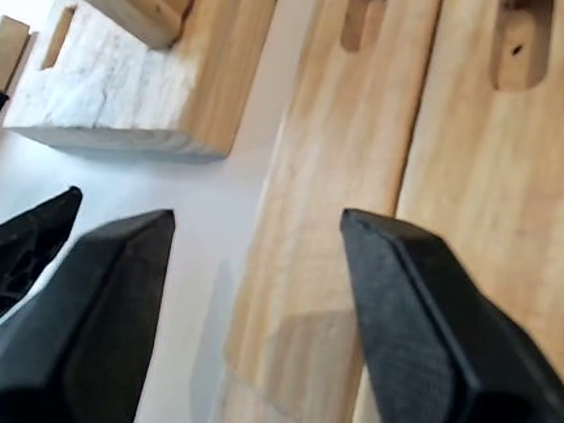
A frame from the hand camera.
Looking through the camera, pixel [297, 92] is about 5.4 inches away.
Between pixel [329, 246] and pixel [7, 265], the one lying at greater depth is pixel [7, 265].
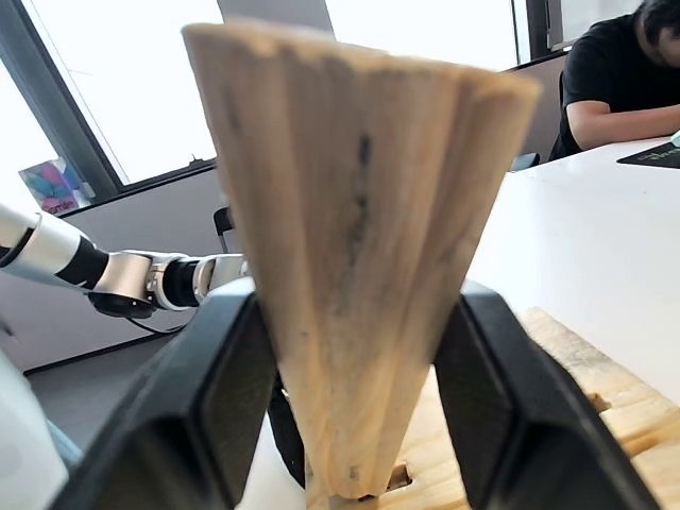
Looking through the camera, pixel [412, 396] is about 3.6 inches away.
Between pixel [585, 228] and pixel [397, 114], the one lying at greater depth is pixel [585, 228].
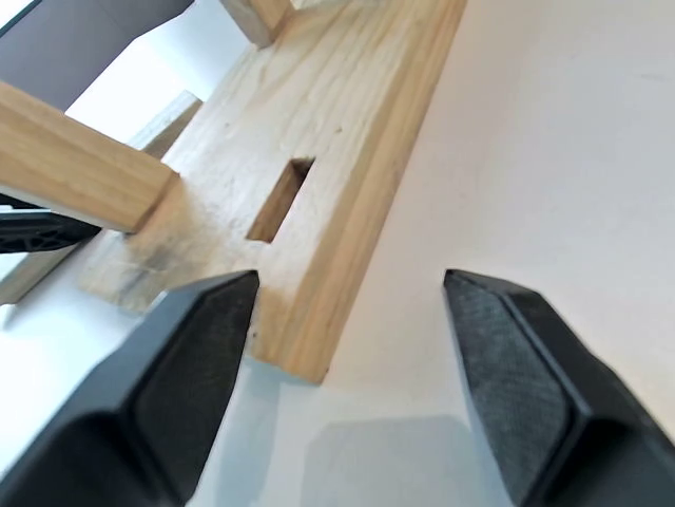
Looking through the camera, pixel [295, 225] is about 4.3 inches away.
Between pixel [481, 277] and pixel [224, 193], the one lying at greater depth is pixel [224, 193].
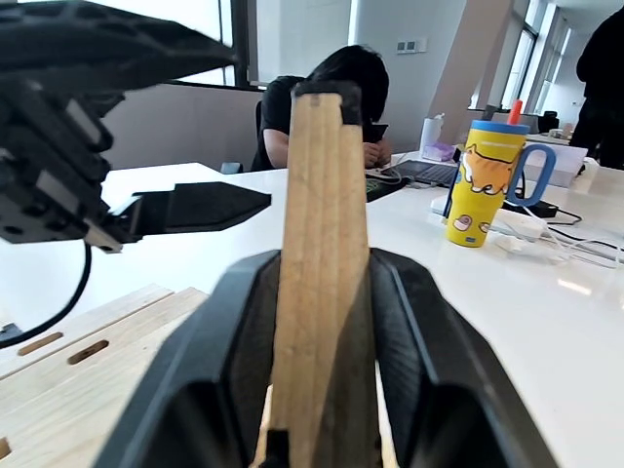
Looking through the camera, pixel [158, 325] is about 11.4 inches away.
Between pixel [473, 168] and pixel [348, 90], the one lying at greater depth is pixel [473, 168].
